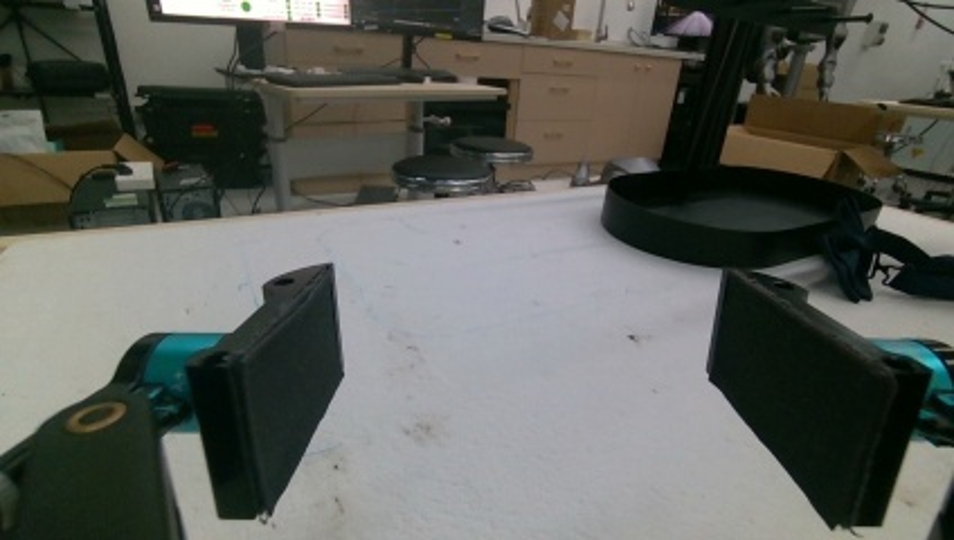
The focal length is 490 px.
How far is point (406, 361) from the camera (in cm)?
24.0
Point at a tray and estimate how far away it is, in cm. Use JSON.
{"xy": [730, 212], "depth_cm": 51.4}
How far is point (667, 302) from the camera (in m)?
0.323
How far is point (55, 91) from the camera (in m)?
2.249
